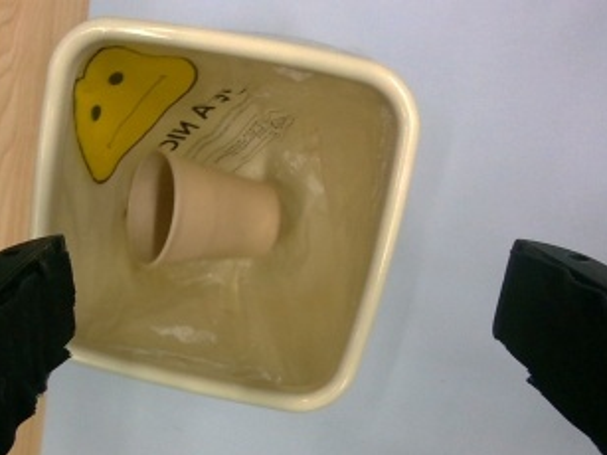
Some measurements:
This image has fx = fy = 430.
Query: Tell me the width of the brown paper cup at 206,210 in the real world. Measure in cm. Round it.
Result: 5 cm
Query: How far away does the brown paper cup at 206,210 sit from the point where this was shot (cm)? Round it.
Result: 24 cm
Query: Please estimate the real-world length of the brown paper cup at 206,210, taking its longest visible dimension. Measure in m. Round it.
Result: 0.10 m
